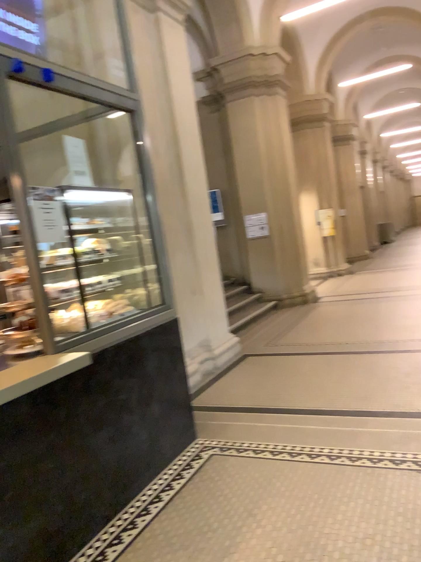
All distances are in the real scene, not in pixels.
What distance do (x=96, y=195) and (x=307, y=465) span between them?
2110 millimetres

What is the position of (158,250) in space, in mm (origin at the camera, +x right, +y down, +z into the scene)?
(-393, -214, 3441)

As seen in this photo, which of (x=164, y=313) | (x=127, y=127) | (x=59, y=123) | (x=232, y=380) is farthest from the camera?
(x=232, y=380)

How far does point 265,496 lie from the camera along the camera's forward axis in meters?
2.58

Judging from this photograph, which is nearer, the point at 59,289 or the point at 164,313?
the point at 59,289

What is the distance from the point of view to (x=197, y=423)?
3.72 m

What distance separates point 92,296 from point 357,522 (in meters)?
2.11

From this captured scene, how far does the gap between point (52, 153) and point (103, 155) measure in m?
0.42

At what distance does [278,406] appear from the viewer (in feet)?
12.6

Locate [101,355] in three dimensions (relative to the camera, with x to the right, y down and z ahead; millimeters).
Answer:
(-629, 434, 2664)

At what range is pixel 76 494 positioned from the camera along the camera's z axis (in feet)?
7.86

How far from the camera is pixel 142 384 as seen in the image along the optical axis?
300 centimetres

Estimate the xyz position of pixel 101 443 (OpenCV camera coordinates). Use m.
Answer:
(-0.61, 0.91, 2.60)

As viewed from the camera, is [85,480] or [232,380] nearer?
[85,480]

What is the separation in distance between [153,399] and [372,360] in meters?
2.48

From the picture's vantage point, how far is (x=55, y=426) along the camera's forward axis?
230 centimetres

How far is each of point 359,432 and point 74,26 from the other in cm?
398

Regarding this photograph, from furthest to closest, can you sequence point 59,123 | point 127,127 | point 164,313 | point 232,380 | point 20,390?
point 232,380 → point 127,127 → point 59,123 → point 164,313 → point 20,390

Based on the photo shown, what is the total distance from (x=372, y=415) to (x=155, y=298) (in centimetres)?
184

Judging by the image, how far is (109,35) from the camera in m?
4.08

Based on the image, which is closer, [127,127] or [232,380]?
[127,127]

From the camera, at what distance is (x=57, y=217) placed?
257cm

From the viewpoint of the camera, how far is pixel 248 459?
3027mm
